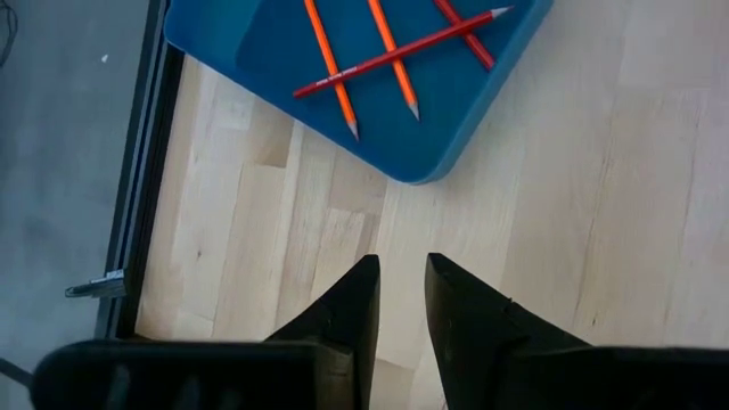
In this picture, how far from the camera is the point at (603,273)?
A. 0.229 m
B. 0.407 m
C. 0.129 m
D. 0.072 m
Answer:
A.
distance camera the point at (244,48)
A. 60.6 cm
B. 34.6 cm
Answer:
B.
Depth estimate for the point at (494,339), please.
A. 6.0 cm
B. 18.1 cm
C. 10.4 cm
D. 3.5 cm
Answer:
A.
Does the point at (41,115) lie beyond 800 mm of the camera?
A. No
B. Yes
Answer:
B.
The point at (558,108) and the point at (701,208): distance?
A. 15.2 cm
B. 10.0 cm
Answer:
B.
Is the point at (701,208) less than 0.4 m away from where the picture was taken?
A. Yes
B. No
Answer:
A.
